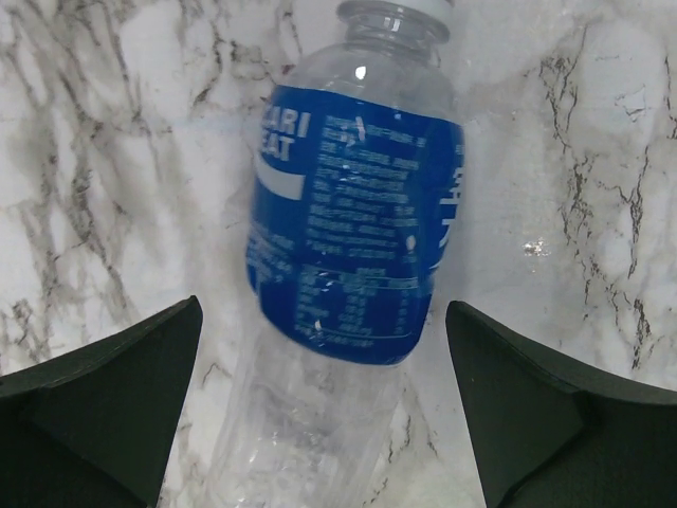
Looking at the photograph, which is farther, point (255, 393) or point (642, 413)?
point (255, 393)

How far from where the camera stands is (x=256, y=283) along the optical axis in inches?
4.87

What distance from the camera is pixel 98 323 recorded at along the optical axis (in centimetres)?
20.4

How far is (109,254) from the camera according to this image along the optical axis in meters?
0.191

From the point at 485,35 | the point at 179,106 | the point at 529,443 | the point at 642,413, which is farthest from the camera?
the point at 179,106

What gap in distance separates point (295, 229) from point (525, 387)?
0.065 metres

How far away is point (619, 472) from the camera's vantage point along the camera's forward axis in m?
0.060

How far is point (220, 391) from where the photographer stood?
0.672ft

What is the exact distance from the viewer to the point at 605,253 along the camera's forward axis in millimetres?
155

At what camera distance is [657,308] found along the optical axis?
15.8cm

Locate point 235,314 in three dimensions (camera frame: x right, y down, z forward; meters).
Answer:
(-0.049, 0.025, 0.190)

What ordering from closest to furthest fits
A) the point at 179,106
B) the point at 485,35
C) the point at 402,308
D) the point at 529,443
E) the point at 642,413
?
the point at 642,413
the point at 529,443
the point at 402,308
the point at 485,35
the point at 179,106

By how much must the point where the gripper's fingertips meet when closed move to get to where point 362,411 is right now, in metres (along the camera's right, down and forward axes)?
(0.016, 0.053, 0.046)

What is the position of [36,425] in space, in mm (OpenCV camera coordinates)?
(-52, 28, 69)

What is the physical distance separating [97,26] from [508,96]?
15.8cm

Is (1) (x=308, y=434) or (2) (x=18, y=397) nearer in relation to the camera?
(2) (x=18, y=397)

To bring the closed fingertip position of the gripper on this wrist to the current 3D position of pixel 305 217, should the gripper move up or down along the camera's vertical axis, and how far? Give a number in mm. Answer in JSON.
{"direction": "up", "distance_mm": 29}

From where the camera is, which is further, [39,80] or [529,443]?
[39,80]

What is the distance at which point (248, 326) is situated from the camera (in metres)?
0.191

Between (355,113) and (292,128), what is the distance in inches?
0.65

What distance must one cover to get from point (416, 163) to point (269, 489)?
0.196 m

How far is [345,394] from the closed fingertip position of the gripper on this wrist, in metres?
0.063

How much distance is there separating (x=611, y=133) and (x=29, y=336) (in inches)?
11.03

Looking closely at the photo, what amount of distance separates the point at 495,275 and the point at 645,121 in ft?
0.239

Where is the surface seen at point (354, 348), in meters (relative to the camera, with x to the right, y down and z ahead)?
(0.004, 0.025, 0.115)

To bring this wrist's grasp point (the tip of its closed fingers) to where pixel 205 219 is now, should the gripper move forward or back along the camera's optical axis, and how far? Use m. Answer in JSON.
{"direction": "forward", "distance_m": 0.029}

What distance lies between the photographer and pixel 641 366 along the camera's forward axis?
166 mm
